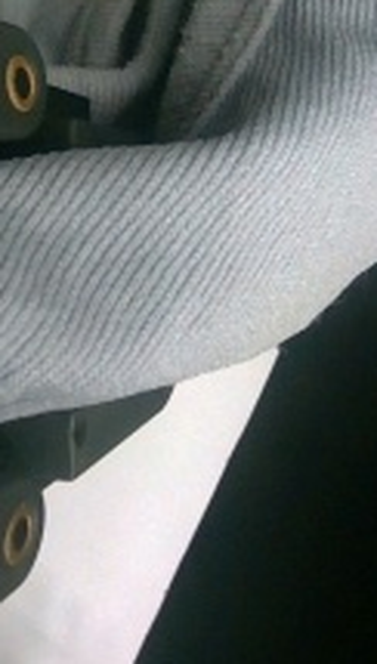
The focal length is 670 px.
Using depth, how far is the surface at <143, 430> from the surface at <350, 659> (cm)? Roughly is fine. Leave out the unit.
53
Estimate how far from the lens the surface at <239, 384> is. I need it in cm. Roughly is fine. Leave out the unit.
66
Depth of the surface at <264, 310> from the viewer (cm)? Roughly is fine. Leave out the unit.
8
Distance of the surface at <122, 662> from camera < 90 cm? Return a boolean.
True
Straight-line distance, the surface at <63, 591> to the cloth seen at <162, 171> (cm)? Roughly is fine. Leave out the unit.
49
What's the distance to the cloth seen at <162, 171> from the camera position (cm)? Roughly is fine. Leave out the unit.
7
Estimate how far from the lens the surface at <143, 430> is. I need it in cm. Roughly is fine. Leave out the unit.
55
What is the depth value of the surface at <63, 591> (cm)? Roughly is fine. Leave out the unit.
51
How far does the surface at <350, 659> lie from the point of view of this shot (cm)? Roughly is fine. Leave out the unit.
91
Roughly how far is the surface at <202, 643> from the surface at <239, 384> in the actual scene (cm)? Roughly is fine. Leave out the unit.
46
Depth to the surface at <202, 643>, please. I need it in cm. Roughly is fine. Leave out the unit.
96
